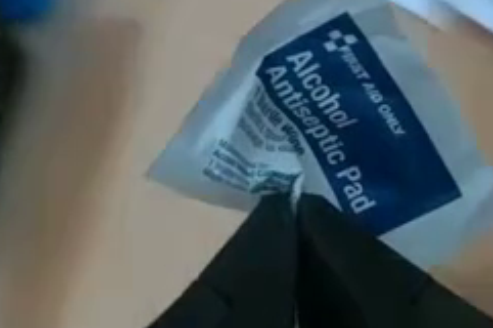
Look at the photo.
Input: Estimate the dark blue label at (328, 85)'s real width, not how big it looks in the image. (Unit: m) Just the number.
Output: 0.017
